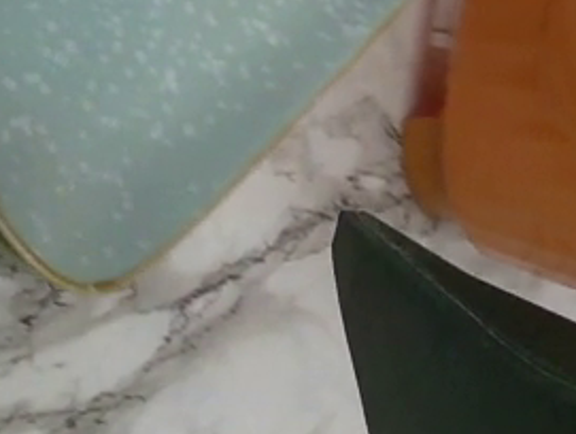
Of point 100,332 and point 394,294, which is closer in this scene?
point 394,294

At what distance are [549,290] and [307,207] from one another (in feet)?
0.786

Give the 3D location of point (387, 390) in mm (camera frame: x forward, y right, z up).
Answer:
(128, 14, -25)

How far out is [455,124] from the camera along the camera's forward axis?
0.351 m

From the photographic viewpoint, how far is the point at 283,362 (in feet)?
1.158

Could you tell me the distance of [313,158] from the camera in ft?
1.099

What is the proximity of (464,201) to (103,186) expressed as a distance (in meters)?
0.186

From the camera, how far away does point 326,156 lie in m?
0.340

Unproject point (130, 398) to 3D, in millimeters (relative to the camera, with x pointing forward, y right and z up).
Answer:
(293, -55, -63)

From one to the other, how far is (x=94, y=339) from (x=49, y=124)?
94 millimetres

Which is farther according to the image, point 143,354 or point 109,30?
point 143,354

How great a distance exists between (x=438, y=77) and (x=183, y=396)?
18.2 centimetres

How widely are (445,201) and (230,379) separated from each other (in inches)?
4.98

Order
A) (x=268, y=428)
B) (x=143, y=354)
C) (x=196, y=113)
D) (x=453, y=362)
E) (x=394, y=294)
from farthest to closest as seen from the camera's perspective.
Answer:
(x=268, y=428)
(x=143, y=354)
(x=196, y=113)
(x=394, y=294)
(x=453, y=362)

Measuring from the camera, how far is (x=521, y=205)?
340mm

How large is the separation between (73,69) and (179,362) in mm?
135

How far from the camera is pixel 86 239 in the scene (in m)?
0.208

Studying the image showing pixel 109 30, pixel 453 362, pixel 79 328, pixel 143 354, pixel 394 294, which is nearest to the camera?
pixel 453 362

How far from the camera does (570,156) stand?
0.319 metres

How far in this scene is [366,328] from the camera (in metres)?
0.139

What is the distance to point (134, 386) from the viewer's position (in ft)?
0.961

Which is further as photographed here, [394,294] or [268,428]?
[268,428]

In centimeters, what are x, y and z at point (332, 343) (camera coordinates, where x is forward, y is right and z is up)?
(37.6, 1.8, -5.4)
